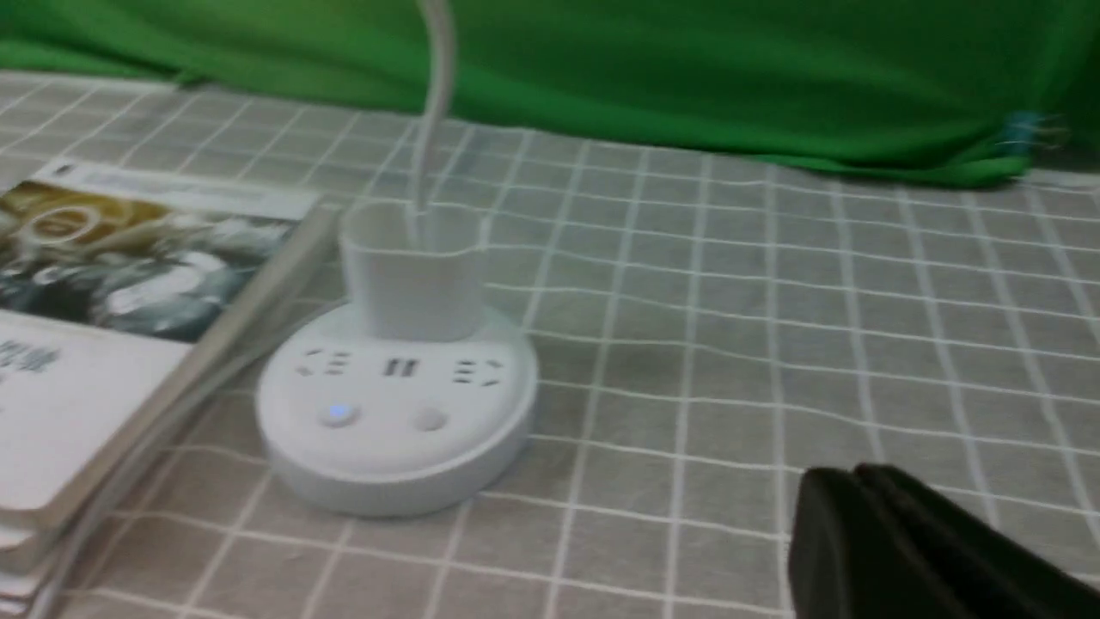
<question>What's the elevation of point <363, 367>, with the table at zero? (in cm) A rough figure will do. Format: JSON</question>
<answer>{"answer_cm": 3}</answer>
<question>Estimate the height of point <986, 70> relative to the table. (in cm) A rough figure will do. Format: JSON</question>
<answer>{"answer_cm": 9}</answer>
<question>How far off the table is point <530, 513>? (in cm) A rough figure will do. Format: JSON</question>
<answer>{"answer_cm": 0}</answer>
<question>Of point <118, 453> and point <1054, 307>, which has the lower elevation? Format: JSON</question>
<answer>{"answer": "point <1054, 307>"}</answer>
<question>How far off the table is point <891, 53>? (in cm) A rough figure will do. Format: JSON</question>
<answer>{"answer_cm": 9}</answer>
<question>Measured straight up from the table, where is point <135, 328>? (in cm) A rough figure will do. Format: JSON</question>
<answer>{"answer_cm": 4}</answer>
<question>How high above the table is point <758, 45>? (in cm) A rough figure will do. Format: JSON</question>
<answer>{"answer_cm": 8}</answer>
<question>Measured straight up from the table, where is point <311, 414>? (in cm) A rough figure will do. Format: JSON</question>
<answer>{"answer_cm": 3}</answer>
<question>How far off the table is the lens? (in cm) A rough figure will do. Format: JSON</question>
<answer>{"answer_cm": 30}</answer>
